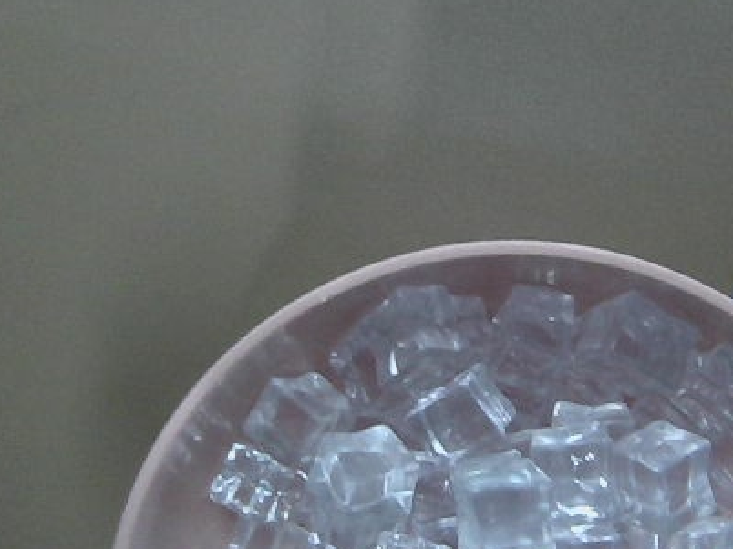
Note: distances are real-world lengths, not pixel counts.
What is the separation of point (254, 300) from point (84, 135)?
0.282 ft

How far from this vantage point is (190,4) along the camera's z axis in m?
0.306

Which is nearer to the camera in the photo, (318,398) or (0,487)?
(318,398)

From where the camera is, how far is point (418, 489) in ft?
0.823

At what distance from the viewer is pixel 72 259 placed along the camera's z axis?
317mm

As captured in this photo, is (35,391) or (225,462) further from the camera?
(35,391)

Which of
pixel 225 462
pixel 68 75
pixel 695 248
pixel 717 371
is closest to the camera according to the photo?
pixel 717 371

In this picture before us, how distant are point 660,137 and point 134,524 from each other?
0.684ft

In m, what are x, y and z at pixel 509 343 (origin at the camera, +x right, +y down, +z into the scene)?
(0.043, 0.021, 0.252)

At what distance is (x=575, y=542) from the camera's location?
0.235 metres

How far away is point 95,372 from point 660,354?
0.201 metres

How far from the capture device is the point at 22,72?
315 millimetres

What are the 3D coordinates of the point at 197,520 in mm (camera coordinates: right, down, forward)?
(-49, 72, 253)

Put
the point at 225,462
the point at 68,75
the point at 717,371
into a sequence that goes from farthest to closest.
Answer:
the point at 68,75 > the point at 225,462 > the point at 717,371

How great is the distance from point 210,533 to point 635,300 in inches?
5.61

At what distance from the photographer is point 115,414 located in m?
0.318

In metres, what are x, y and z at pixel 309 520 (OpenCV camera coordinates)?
(-0.017, 0.073, 0.255)

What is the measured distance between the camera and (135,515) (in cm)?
21.3

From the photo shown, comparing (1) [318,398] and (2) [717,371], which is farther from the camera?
(1) [318,398]

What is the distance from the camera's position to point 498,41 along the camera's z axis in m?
0.294

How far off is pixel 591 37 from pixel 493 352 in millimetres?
121

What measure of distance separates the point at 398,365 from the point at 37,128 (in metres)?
0.168

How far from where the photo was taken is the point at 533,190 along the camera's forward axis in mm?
296
